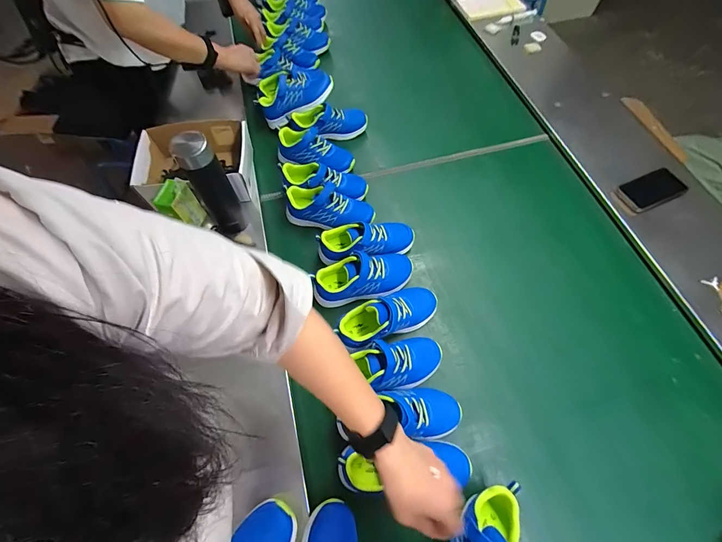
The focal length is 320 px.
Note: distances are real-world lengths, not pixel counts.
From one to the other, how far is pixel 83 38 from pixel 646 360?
1420mm

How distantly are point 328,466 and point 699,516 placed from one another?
573mm

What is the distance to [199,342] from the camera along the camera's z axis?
24.6 centimetres

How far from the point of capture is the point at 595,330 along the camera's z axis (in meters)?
0.64

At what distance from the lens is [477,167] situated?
2.645 feet

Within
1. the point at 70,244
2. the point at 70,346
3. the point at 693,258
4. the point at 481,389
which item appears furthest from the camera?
the point at 693,258

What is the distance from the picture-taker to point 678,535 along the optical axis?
49.1 centimetres

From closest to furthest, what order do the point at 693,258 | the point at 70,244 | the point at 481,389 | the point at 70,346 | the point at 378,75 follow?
the point at 70,244 < the point at 70,346 < the point at 481,389 < the point at 693,258 < the point at 378,75

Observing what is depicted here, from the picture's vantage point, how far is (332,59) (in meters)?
1.05

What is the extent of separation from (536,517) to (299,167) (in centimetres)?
81.3

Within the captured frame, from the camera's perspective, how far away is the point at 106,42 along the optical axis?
75.6 centimetres

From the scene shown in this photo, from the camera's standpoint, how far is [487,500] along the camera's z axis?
48.2 centimetres

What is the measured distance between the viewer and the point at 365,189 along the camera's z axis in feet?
2.50

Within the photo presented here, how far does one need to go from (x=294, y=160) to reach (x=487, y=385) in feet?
2.17

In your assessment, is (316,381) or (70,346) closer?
(70,346)

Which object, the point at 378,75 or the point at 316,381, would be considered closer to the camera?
the point at 316,381

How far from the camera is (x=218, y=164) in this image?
668 mm

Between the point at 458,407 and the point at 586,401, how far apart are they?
0.899 feet

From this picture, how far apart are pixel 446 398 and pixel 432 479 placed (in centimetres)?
20.7

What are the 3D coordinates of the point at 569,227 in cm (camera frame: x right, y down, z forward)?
(44.0, -9.1, 68.5)

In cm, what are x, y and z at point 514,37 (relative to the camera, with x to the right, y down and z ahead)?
(47.5, -72.4, 100.7)

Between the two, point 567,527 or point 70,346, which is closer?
point 70,346

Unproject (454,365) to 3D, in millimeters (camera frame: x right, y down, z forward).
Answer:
(177, 178, 611)
